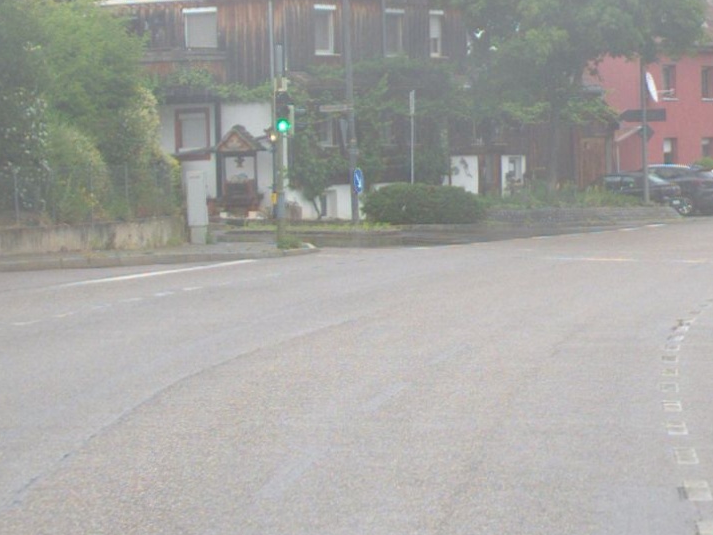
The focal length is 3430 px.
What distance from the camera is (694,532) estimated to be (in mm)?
15131

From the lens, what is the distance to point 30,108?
191 ft

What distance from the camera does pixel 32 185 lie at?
58.5 meters

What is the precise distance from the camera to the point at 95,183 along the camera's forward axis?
196 feet

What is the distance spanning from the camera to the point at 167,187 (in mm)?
65354

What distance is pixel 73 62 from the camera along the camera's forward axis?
5860 centimetres
